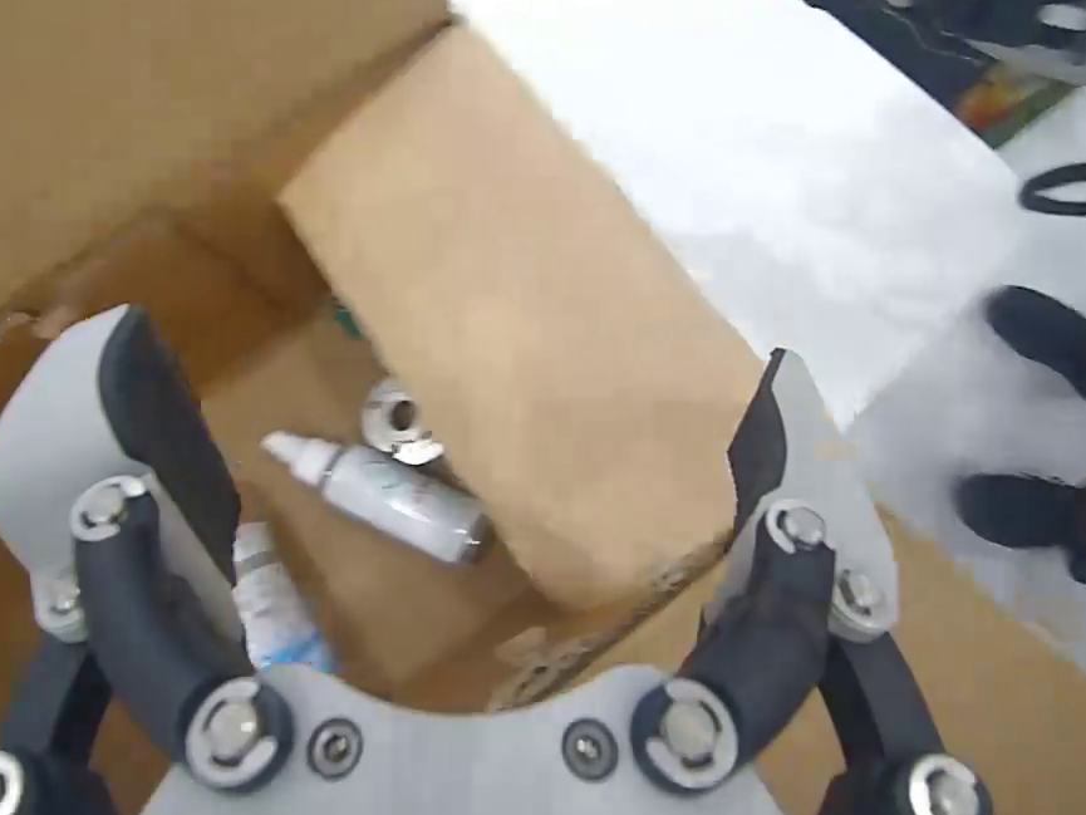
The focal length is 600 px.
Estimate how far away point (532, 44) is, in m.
0.45
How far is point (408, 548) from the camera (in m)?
0.35
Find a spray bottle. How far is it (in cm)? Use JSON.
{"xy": [379, 495], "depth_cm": 33.2}
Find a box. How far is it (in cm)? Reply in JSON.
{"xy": [43, 35], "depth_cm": 21.1}
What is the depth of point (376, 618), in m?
0.34
